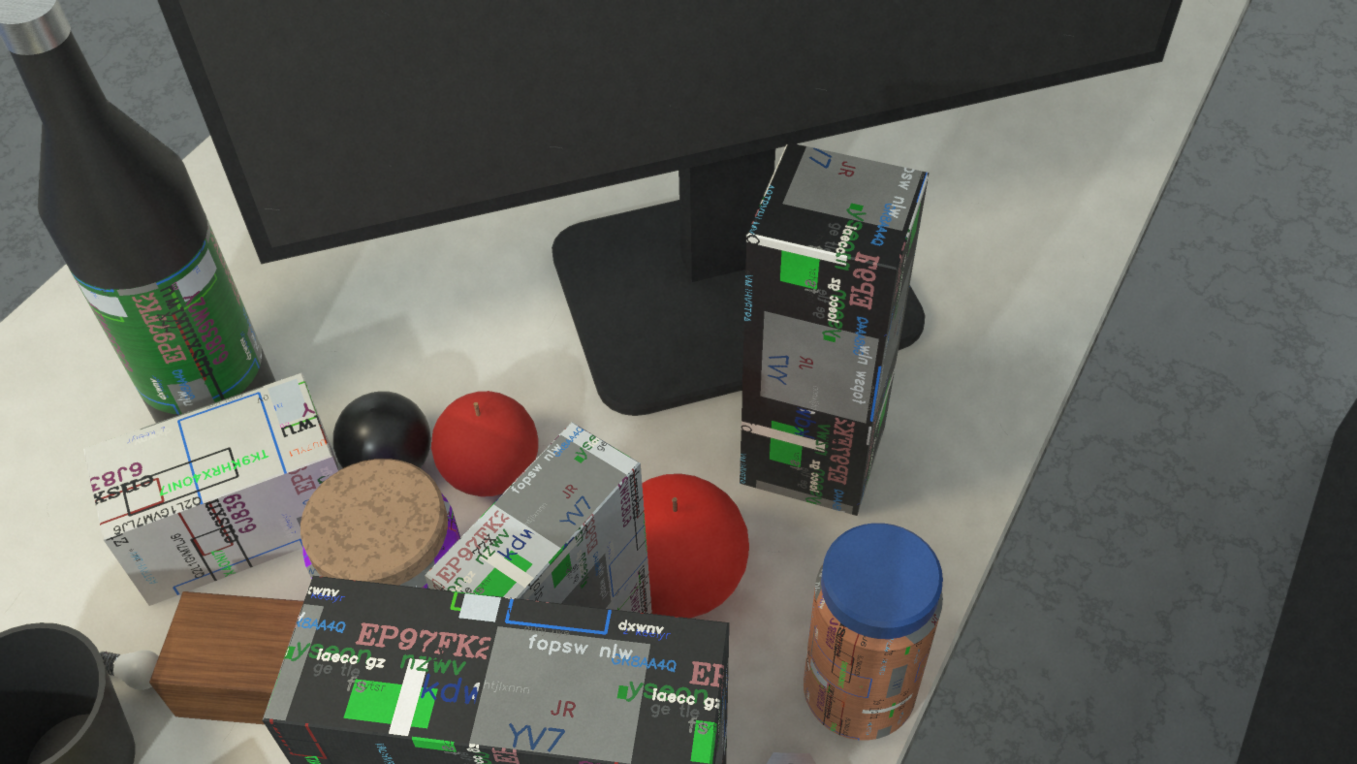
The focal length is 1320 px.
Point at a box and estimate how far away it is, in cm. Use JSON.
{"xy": [210, 488], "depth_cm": 70.8}
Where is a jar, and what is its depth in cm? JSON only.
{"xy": [871, 629], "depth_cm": 59.5}
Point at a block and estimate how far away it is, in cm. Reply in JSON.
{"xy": [224, 655], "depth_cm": 67.8}
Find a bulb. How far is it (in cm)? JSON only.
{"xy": [132, 667], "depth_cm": 70.2}
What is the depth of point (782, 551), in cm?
76.1
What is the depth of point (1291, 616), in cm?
138.6
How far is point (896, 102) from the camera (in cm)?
79.3
